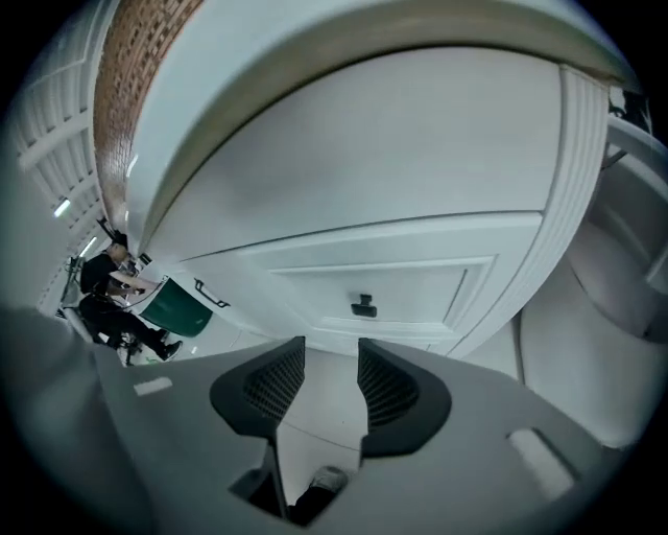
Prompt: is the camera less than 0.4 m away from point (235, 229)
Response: yes

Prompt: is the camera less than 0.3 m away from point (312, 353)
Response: no

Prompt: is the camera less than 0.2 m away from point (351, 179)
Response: yes

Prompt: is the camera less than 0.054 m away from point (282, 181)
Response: no

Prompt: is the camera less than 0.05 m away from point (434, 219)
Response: no

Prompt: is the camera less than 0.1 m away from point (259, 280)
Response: no

